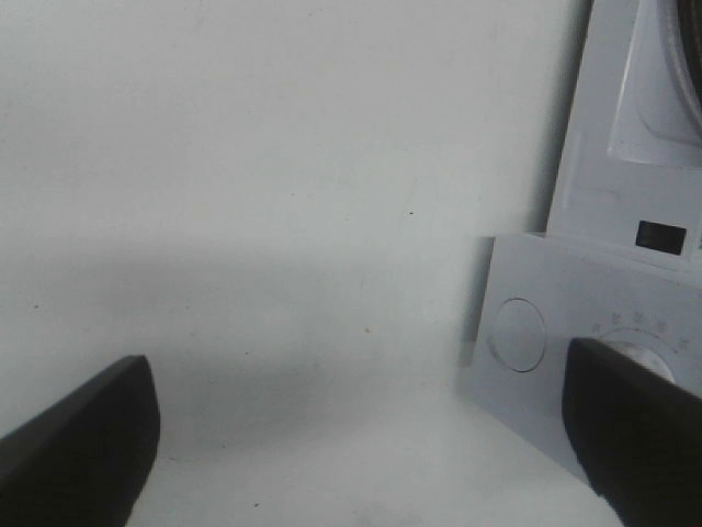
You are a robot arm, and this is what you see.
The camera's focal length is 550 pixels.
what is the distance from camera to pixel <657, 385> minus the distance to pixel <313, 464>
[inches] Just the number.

-7.7

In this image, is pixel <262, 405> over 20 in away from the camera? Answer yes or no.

No.

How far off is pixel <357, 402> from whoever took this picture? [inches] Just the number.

11.5

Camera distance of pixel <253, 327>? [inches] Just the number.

10.1

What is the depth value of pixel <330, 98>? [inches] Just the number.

9.7

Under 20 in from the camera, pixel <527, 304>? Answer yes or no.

Yes.

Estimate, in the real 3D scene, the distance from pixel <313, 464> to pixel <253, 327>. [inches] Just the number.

3.4

